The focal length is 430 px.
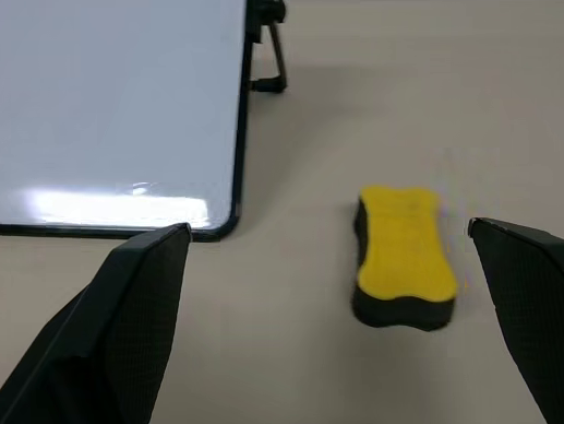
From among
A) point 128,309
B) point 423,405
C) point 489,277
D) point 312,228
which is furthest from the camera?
point 312,228

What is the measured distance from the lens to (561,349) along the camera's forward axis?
0.236 feet

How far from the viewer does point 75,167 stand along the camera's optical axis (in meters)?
0.209

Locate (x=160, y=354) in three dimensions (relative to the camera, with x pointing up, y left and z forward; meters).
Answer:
(-0.027, 0.023, 0.082)

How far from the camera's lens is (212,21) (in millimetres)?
220

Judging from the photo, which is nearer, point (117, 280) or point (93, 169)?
point (117, 280)

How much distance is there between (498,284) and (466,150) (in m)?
0.181

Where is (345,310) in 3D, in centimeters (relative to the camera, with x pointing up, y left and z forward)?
(-4.0, -2.6, 17.7)

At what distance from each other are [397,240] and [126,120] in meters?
0.142

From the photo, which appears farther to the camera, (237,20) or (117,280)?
(237,20)

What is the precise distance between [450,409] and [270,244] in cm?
9.7

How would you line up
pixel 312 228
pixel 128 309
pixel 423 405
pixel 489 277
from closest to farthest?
pixel 128 309 → pixel 489 277 → pixel 423 405 → pixel 312 228

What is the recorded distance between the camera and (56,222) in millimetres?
205

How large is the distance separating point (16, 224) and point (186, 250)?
148mm

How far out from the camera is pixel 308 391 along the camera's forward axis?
153 mm

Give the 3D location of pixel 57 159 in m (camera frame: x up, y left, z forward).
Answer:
(0.026, 0.111, 0.211)

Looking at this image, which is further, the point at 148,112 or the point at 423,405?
the point at 148,112

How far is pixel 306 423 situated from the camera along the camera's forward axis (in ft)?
0.473

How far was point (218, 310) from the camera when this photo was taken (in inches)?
6.97

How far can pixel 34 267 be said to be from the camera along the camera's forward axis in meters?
0.196

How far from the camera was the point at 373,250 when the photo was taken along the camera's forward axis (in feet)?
0.593

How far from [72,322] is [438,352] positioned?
13.7 cm

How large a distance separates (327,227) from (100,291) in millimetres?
146
